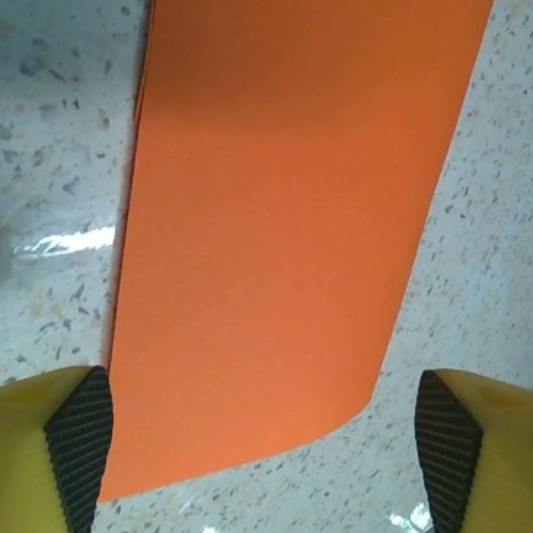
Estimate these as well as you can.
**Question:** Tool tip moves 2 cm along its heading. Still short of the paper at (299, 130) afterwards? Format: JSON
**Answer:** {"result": true}

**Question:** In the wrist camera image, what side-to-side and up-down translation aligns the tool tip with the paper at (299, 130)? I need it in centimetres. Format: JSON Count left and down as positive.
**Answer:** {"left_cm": -0.8, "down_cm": -2.4}

